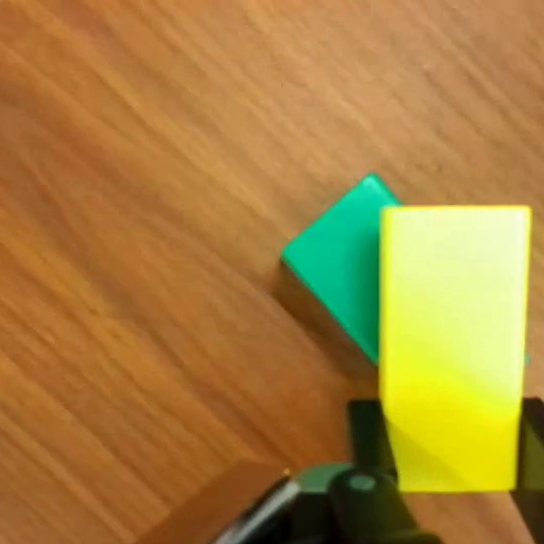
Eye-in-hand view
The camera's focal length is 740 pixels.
### How wide should I open the fingers to get around the yellow block at (454, 250)?
1. 2.9 cm
2. 8.4 cm
3. 5.0 cm
4. 14.2 cm
1

### What is the longest dimension of the yellow block at (454, 250)?
1. 3.4 cm
2. 5.9 cm
3. 2.0 cm
2

